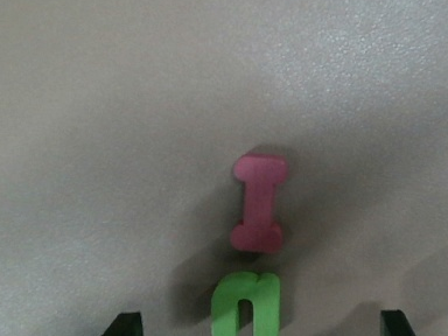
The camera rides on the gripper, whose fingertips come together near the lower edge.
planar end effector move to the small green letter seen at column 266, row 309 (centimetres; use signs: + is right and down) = [0.2, -0.9]
